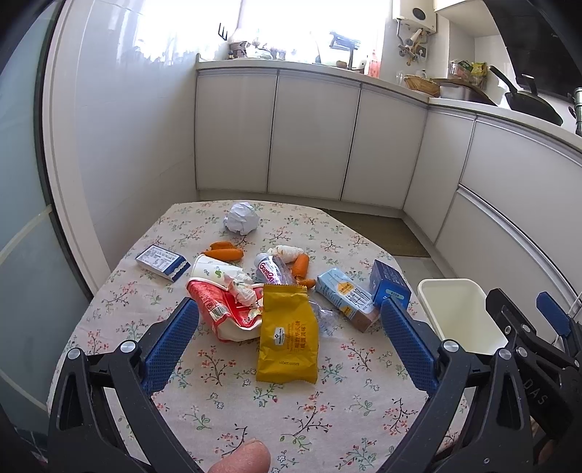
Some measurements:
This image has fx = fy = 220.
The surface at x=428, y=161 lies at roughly 95.2cm from the camera.
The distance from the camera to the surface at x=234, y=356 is 26.4cm.
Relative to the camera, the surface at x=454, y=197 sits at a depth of 77.0cm.
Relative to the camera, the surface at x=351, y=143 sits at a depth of 103.1cm.
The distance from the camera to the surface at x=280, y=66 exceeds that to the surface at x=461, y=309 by 36.2cm.
